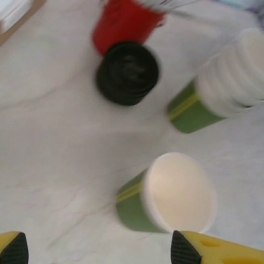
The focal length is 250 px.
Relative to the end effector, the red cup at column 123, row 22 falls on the right.
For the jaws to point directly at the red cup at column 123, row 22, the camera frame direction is up.
